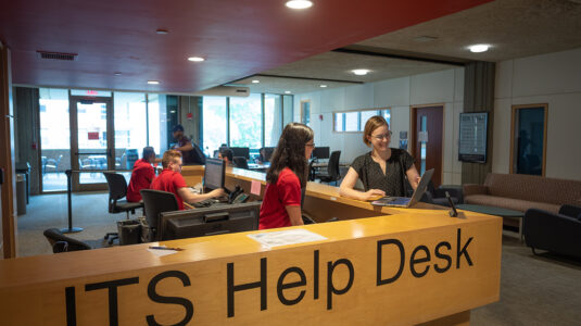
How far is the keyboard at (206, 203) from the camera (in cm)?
401.2
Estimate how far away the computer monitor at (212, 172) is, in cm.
436.7
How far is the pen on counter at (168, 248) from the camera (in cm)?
153.2
